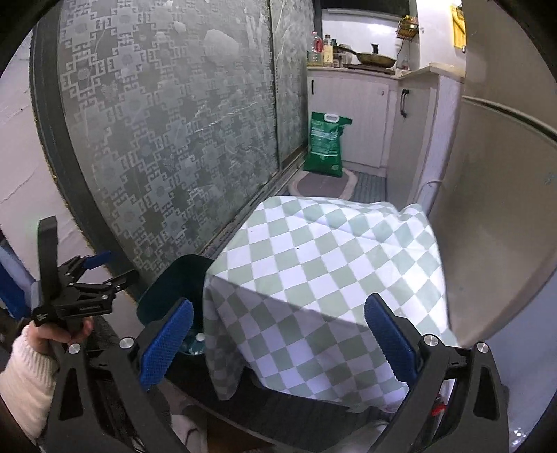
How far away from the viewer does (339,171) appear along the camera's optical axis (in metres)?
1.31

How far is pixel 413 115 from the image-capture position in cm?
53.2

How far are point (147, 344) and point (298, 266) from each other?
0.668 ft

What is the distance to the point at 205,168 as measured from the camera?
24.48 inches

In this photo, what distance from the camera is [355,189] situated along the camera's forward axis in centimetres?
122.3

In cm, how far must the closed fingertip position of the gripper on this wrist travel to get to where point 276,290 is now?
9.4

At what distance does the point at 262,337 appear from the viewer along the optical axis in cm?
23.9

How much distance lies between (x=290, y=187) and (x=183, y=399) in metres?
1.16

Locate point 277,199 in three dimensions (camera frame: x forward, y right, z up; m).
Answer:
(0.352, 0.000, 0.058)

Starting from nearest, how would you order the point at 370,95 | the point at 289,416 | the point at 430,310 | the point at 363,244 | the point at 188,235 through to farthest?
the point at 430,310
the point at 363,244
the point at 289,416
the point at 188,235
the point at 370,95

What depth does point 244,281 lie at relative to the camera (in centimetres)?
23.2

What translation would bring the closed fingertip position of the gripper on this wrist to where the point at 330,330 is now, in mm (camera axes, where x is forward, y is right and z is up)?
(66, 52, -59)

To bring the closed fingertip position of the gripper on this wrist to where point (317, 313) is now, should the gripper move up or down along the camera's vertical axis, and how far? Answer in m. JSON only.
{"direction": "down", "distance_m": 0.039}

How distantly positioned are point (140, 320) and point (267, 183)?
859mm

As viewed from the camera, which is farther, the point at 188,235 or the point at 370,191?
the point at 370,191

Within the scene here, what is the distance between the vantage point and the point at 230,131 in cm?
67.7

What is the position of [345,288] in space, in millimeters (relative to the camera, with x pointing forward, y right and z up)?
(221, 74, -58)

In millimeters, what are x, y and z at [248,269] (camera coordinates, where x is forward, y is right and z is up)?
(247, -34, -40)

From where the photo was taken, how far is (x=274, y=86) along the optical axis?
2.755ft

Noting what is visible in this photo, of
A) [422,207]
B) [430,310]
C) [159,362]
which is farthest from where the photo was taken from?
[422,207]

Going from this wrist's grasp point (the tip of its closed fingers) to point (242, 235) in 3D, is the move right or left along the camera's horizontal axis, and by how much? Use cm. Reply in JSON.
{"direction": "left", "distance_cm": 4.9}

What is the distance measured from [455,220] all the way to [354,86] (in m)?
1.13

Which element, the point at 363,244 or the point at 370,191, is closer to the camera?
the point at 363,244

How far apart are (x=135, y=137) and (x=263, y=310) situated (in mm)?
449

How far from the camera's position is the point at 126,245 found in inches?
16.50

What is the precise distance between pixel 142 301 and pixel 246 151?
66.1 cm

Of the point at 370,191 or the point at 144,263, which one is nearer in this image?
the point at 144,263
